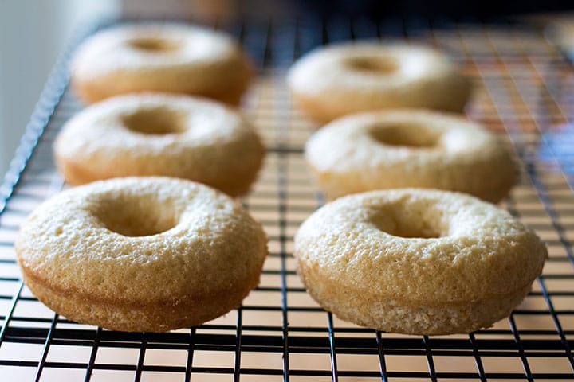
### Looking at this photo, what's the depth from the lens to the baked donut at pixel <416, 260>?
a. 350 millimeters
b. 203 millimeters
a

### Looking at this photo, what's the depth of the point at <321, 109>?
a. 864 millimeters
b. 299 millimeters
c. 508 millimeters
c

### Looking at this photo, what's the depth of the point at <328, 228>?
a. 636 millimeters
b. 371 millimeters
b

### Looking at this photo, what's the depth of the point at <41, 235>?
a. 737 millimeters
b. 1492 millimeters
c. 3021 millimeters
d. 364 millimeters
d

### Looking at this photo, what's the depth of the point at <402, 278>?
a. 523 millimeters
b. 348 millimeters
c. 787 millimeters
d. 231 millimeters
b

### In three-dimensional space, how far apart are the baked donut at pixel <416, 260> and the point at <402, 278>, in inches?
0.3 inches

